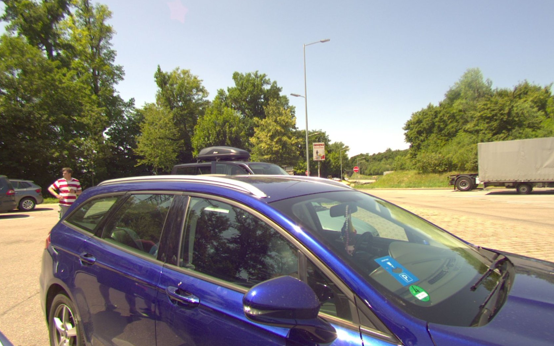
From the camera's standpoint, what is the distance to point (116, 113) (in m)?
43.4

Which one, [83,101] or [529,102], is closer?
[83,101]

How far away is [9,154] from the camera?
73.3 ft

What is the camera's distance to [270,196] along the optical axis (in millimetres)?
2476

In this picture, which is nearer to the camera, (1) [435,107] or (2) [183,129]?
(2) [183,129]

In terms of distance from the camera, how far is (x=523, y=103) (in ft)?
138

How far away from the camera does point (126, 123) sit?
1567 inches

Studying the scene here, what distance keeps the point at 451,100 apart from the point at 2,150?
55.1 meters

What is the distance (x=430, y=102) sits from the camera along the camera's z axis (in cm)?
4942

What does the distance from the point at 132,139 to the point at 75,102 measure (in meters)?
9.13

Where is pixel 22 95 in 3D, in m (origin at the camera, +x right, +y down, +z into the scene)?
(-20.53, -6.09, 25.41)

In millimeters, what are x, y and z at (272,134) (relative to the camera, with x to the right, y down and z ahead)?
(-376, -2760, 24257)

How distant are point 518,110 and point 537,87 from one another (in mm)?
10147

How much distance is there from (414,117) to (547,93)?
48.0 ft

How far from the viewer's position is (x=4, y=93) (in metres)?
25.0

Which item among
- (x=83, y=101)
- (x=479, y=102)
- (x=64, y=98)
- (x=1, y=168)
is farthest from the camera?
(x=479, y=102)

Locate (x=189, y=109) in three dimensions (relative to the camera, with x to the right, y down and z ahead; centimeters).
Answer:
(-1326, -944, 4916)

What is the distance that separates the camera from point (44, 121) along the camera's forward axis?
2383 cm

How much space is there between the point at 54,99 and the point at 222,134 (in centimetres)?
1598

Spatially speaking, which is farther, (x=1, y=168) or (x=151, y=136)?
(x=151, y=136)

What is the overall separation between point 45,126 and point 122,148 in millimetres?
16639

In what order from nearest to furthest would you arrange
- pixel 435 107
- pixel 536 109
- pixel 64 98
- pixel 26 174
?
pixel 26 174 < pixel 64 98 < pixel 536 109 < pixel 435 107

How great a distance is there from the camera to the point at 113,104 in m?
36.3
